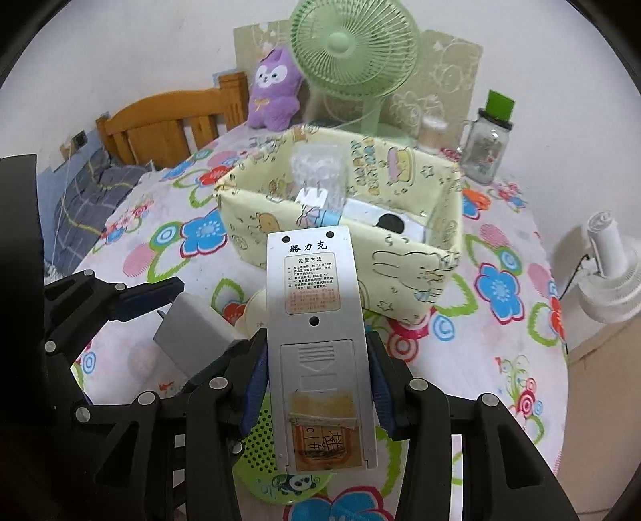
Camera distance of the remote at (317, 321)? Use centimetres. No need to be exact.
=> 11 centimeters
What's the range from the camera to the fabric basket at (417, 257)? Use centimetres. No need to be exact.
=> 15 centimeters
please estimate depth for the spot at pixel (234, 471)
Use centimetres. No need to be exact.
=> 13 centimeters
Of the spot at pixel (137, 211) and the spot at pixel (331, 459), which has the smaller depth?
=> The spot at pixel (331, 459)
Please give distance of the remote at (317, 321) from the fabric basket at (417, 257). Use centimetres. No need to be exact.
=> 8 centimeters
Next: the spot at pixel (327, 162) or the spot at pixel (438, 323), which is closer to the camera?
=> The spot at pixel (438, 323)
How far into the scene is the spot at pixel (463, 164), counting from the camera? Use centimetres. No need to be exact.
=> 38 centimeters
